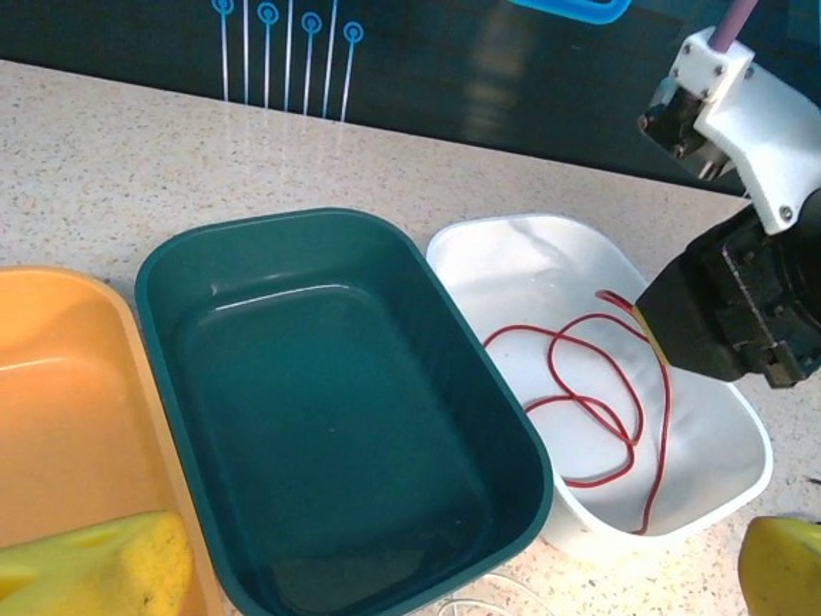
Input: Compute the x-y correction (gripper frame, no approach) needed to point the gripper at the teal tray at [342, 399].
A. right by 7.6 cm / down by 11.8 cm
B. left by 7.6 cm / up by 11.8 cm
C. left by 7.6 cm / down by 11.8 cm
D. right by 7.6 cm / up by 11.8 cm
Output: C
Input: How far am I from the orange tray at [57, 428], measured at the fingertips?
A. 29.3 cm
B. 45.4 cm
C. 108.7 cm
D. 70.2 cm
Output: A
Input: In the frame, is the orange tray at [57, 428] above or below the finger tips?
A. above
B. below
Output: A
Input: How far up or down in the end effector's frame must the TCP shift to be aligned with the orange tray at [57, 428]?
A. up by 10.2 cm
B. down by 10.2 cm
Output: B
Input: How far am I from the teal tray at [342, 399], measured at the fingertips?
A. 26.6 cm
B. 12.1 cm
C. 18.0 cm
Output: A
